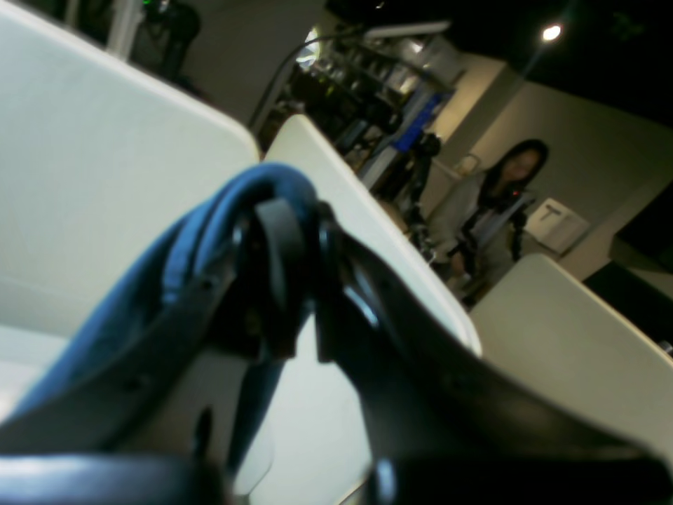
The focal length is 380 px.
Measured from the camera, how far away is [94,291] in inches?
22.12

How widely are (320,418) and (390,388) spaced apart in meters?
0.471

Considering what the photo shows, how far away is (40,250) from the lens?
0.497 metres

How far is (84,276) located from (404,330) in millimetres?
612

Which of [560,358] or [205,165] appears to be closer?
[205,165]

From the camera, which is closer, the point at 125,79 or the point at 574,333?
the point at 125,79

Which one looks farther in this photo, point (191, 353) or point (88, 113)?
point (88, 113)

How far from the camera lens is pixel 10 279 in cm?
50.9

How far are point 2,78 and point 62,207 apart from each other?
159mm

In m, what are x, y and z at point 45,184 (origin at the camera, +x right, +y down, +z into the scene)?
(-0.365, -0.086, 0.447)

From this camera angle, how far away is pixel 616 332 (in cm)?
82.0

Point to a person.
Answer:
[502, 198]

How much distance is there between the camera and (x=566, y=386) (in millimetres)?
863

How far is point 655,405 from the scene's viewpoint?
0.762m

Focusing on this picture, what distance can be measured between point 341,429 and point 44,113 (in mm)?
503

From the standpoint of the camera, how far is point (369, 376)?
7.9cm

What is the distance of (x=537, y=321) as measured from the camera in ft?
3.029

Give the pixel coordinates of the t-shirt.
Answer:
[180, 267]

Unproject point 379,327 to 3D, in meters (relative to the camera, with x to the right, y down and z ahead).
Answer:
(0.008, 0.014, 0.073)
